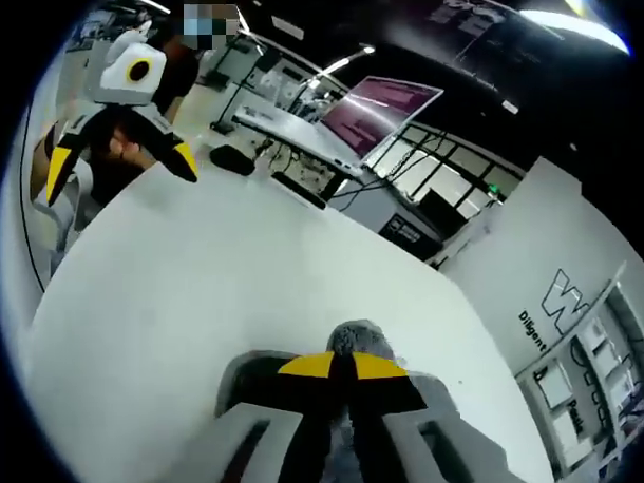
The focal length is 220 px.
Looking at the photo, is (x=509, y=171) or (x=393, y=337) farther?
(x=509, y=171)

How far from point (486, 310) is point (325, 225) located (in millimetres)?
2477

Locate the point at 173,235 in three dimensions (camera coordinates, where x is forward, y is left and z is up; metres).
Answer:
(0.214, 0.169, 0.008)

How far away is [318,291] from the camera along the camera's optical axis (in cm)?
30.6

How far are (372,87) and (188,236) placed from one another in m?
0.598

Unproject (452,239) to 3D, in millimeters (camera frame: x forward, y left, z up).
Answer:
(2288, -1507, 30)

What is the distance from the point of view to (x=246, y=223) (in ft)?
1.053

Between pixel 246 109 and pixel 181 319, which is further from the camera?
pixel 246 109

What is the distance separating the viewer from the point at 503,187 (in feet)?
9.145

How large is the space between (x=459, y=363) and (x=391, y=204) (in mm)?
1959

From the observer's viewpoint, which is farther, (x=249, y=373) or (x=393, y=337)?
(x=393, y=337)

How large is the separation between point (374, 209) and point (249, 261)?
83.85 inches

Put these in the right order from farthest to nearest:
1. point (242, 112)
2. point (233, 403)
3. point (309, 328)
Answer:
point (242, 112) → point (309, 328) → point (233, 403)

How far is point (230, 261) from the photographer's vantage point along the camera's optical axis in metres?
0.247

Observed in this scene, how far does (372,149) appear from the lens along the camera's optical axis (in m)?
0.396

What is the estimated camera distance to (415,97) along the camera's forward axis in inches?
14.33

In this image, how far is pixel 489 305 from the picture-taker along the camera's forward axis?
1938 millimetres

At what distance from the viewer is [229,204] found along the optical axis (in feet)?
1.078

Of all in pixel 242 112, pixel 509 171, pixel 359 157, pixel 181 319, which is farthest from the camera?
pixel 509 171

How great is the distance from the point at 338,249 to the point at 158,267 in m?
0.332

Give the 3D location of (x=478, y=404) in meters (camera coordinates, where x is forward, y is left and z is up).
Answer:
(0.300, -0.340, -0.359)

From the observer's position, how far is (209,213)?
281 millimetres

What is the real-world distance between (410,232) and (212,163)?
2.321m
